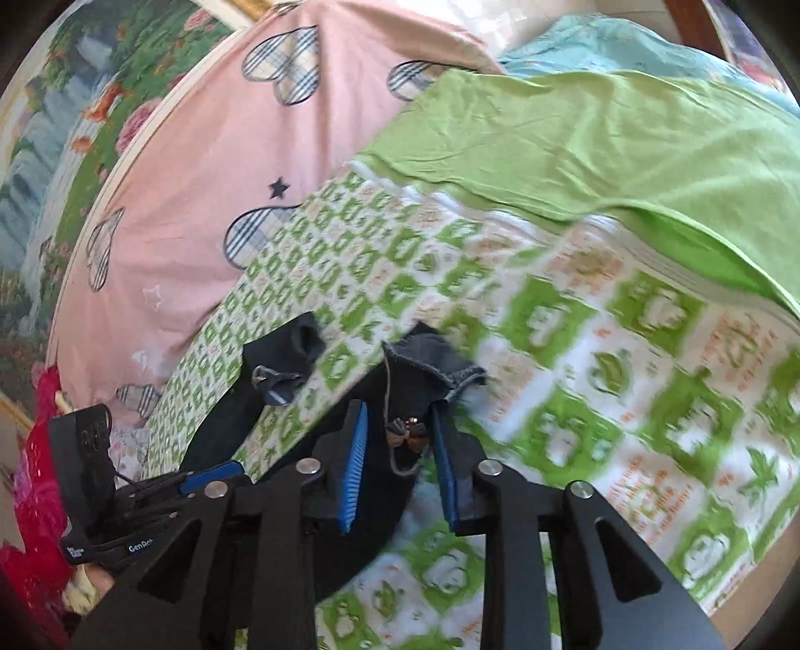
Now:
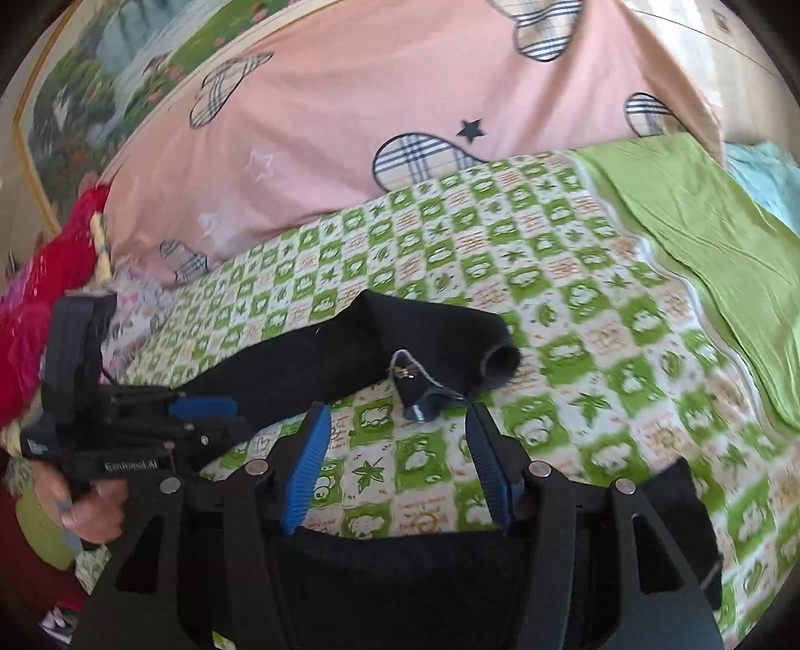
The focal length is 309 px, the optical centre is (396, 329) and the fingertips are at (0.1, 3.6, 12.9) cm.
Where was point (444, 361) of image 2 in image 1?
[282, 358]
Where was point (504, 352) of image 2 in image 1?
[305, 330]
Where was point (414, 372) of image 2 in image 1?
[265, 375]
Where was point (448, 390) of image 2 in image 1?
[287, 374]
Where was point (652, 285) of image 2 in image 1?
[409, 217]
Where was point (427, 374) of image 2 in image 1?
[273, 371]
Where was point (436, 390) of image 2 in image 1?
[278, 378]
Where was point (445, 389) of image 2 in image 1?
[284, 375]
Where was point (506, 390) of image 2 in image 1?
[323, 354]
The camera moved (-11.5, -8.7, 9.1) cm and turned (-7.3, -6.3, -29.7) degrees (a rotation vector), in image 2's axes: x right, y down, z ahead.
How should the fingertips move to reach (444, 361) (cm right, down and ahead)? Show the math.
In image 1: (282, 358)
Lens distortion: too large to triangulate
Depth ≈ 23.0 cm
Right of the camera = (x - centre x) · depth / focal length = (444 - 396) · 23.0 / 309 = 3.6 cm
Down from the camera = (y - centre y) · depth / focal length = (361 - 329) · 23.0 / 309 = 2.4 cm
From the fingertips = (right, down, depth) - fingertips = (3.6, 2.4, 23.0) - (0.1, 3.6, 12.9) = (3.5, -1.2, 10.1) cm
Between the fingers? no
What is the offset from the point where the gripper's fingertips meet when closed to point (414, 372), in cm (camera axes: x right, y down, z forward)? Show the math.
In image 1: (265, 375)
Lens distortion: too large to triangulate
Depth ≈ 22.1 cm
Right of the camera = (x - centre x) · depth / focal length = (414 - 396) · 22.1 / 309 = 1.3 cm
Down from the camera = (y - centre y) · depth / focal length = (372 - 329) · 22.1 / 309 = 3.1 cm
From the fingertips = (right, down, depth) - fingertips = (1.3, 3.1, 22.1) - (0.1, 3.6, 12.9) = (1.2, -0.5, 9.2) cm
Between the fingers? no
